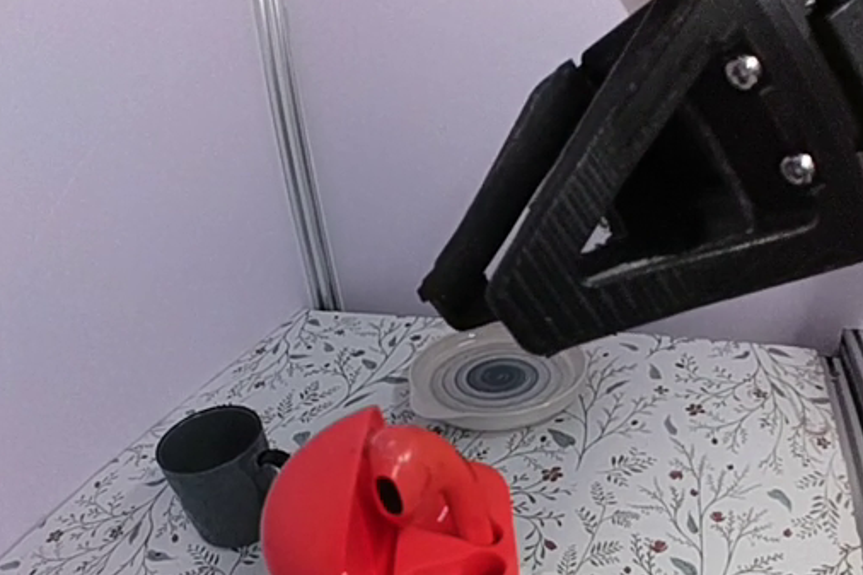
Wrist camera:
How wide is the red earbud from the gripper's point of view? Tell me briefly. Somewhere near 0.013 meters.
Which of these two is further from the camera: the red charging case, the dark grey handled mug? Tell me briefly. The dark grey handled mug is the more distant one.
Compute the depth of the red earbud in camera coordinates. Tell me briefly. Looks like 0.085 meters.
